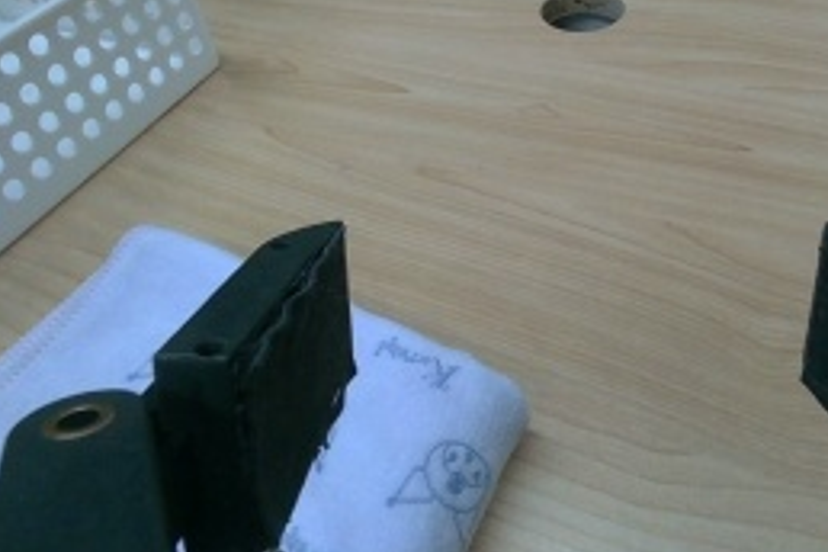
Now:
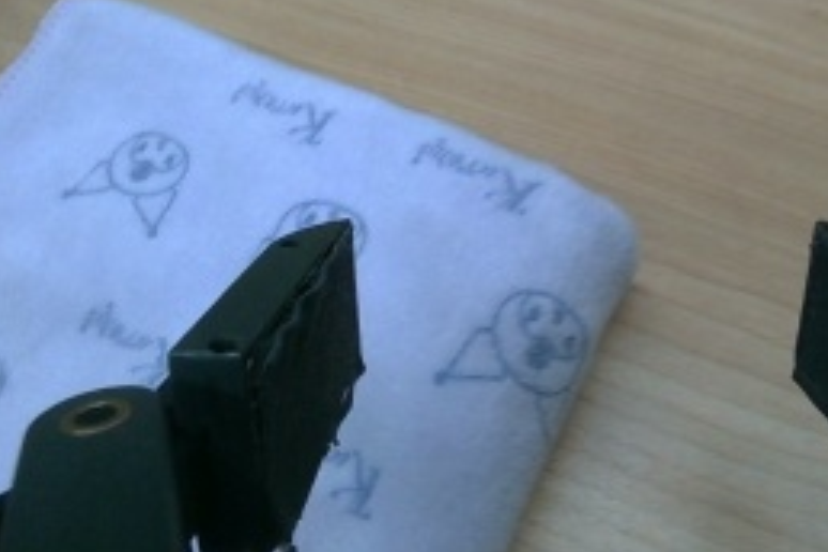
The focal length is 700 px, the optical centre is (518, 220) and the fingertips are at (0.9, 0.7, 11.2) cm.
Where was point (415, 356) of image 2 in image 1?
[373, 489]
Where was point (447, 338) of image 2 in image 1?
[395, 475]
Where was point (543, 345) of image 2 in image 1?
[459, 477]
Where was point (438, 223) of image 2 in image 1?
[390, 397]
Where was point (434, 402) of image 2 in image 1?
[387, 519]
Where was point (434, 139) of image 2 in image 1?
[390, 338]
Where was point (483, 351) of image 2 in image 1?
[418, 483]
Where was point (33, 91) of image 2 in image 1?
[107, 301]
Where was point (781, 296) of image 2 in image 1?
[633, 436]
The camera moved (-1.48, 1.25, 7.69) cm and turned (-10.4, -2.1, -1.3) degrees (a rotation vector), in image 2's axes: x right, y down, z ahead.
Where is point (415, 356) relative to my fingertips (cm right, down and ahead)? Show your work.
Match in image 1: (373, 489)
Lens distortion: small
Without the rotation = (373, 489) rotated by (10.4, 2.1, 1.3) degrees = (402, 347)
Disparity in x = 402 - 415 = -13 px
Pixels from centre = 402 - 518 = -116 px
Depth = (focal length * move right - pixels from centre * move ahead) / disparity = (700 * (-1.48) - (-116) * 7.69) / (-13) = (-1036 - (-892.04)) / (-13) = -143.96 / (-13) = 11.1 cm
Right of the camera = (x - centre x) * depth / focal length = (415 - 518) * 11.1 / 700 = -1.6 cm
Down from the camera = (y - centre y) * depth / focal length = (356 - 220) * 11.1 / 700 = 2.2 cm
Offset = (right, down, depth) - fingertips = (-1.6, 2.2, 11.1) - (0.9, 0.7, 11.2) = (-2.5, 1.5, -0.1) cm
Between the fingers? maybe
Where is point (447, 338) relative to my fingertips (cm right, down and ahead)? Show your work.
Match in image 1: (395, 475)
Lens distortion: small
Without the rotation = (395, 475) rotated by (10.4, 2.1, 1.3) degrees = (422, 335)
Disparity in x = 422 - 447 = -25 px
Pixels from centre = 422 - 518 = -96 px
Depth = (focal length * move right - pixels from centre * move ahead) / disparity = (700 * (-1.48) - (-96) * 7.69) / (-25) = (-1036 - (-738.24)) / (-25) = -297.76 / (-25) = 11.9 cm
Right of the camera = (x - centre x) * depth / focal length = (447 - 518) * 11.9 / 700 = -1.2 cm
Down from the camera = (y - centre y) * depth / focal length = (338 - 220) * 11.9 / 700 = 2.0 cm
Offset = (right, down, depth) - fingertips = (-1.2, 2.0, 11.9) - (0.9, 0.7, 11.2) = (-2.1, 1.3, 0.7) cm
Between the fingers? maybe
